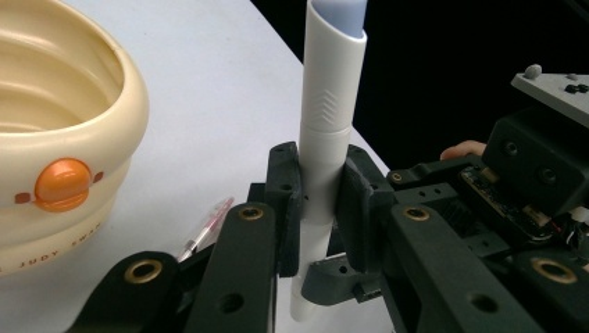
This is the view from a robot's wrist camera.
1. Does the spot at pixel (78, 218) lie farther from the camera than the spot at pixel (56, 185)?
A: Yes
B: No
A
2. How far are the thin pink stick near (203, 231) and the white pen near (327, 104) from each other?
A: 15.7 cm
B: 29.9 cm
A
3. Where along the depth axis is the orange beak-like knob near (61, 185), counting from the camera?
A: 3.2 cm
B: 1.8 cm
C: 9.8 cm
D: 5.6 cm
C
